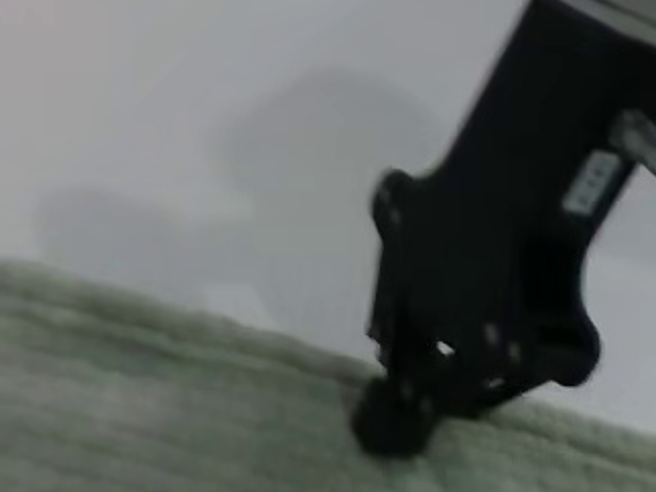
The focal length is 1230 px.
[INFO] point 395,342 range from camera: 35.8 centimetres
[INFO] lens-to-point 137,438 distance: 36.7 centimetres
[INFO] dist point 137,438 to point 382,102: 21.7 centimetres
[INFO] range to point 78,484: 35.1 centimetres
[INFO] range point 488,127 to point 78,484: 15.3 centimetres
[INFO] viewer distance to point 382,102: 53.0 centimetres
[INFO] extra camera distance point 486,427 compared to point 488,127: 6.7 centimetres
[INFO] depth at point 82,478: 35.3 centimetres
